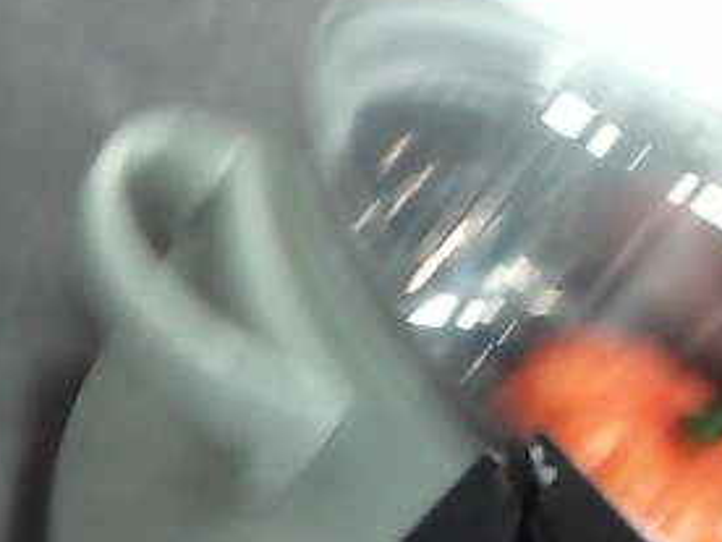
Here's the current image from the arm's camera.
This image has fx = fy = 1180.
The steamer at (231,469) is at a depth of 0.23 m.
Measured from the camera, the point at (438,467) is 0.19 m away.
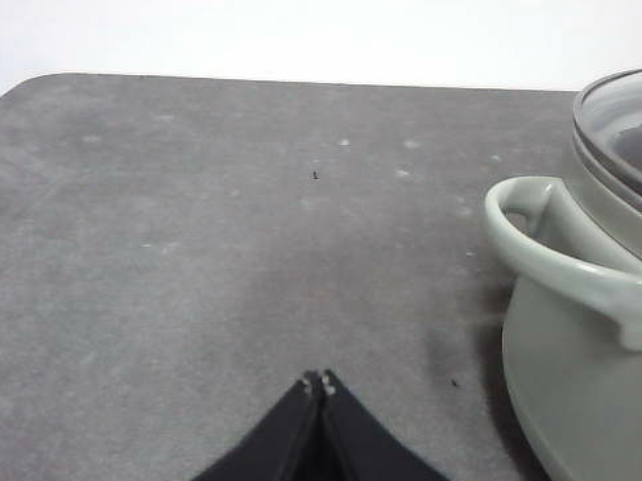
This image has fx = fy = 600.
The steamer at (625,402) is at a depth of 0.19 m.
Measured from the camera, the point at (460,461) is 0.26 m away.
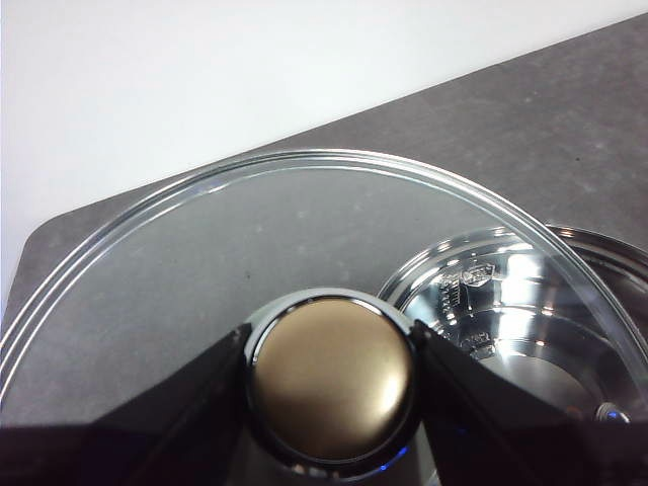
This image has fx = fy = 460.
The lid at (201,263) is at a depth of 0.64 m.
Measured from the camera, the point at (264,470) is 0.10 m away.
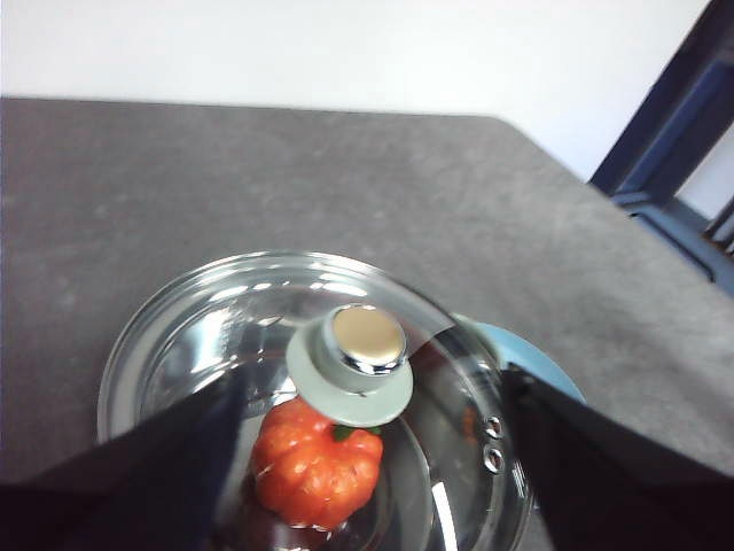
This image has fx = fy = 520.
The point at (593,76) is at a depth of 1.26 m.
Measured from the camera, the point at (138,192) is 0.58 m away.
